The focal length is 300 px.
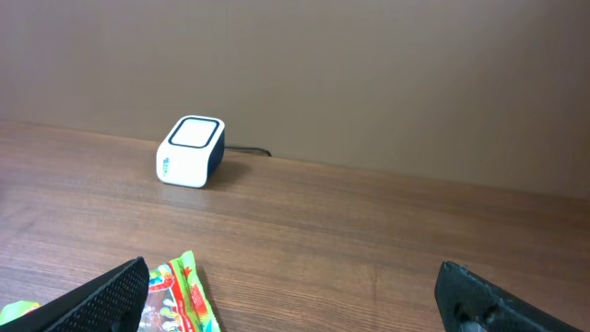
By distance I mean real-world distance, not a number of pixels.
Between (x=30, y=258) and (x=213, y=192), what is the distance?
0.238 m

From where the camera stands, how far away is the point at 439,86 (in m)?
0.530

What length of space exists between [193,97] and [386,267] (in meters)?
0.483

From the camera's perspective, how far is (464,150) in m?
0.572

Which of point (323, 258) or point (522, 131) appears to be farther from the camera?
point (522, 131)

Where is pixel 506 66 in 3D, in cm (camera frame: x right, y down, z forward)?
(36.2, -16.5, 50.0)

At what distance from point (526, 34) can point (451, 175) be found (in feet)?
0.879

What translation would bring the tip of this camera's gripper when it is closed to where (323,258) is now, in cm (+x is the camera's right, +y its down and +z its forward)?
(3.9, 8.3, 28.1)

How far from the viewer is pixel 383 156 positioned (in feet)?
1.979

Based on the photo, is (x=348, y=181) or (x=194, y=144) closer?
(x=194, y=144)

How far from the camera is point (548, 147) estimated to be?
1.787ft

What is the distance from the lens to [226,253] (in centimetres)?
37.0

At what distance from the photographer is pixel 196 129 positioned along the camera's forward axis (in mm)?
534

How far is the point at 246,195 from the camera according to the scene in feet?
1.624

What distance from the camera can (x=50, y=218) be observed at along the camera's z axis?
40.1 cm

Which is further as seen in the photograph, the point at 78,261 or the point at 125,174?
the point at 125,174

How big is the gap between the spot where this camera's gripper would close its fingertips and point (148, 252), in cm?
32.3

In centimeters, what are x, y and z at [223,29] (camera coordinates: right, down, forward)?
(-12.6, -24.9, 54.7)

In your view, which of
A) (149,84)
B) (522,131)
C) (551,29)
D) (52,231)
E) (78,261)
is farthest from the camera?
(149,84)

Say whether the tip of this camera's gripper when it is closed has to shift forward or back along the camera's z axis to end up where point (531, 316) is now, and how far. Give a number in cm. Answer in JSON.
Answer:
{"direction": "back", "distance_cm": 3.4}

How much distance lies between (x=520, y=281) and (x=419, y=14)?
41.7 centimetres

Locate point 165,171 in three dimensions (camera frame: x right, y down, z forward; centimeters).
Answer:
(-21.1, 1.2, 49.6)

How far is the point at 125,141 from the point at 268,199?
380 mm

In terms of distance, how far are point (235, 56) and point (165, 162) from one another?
23.7 centimetres

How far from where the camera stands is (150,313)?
253 millimetres

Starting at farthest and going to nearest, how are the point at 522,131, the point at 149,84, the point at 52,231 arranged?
the point at 149,84 > the point at 522,131 > the point at 52,231

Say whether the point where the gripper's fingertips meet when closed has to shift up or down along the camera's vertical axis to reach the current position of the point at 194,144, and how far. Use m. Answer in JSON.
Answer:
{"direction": "up", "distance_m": 0.070}
